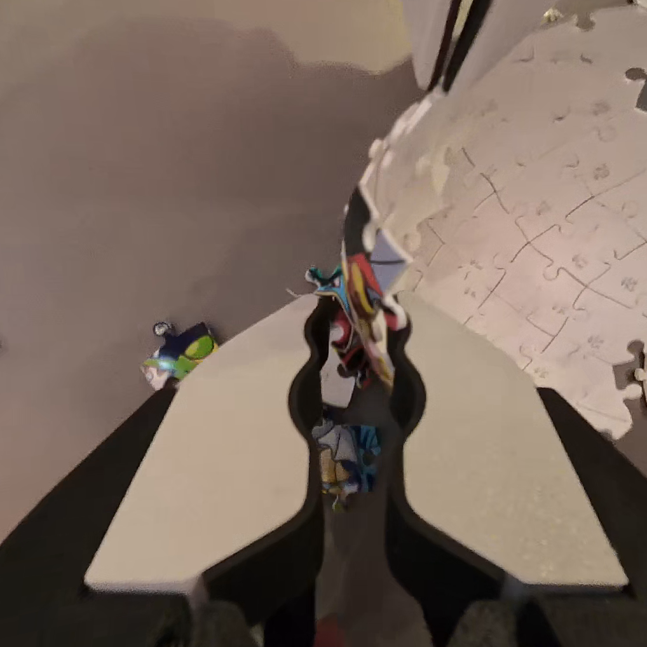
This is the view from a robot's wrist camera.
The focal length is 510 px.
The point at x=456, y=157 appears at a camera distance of 15.9cm.
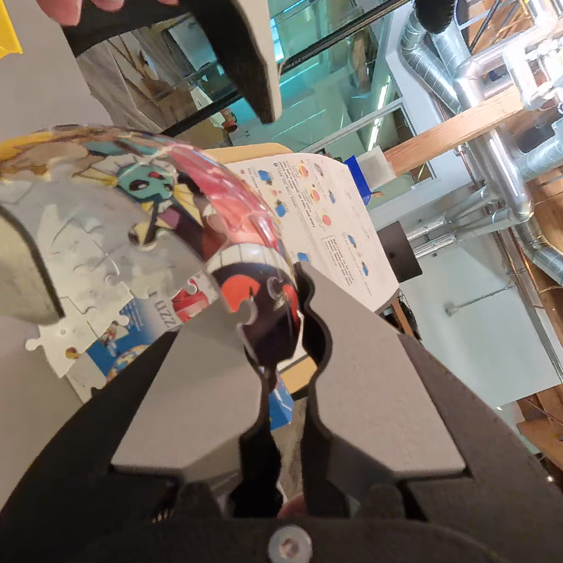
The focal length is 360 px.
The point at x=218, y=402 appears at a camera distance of 7.4cm.
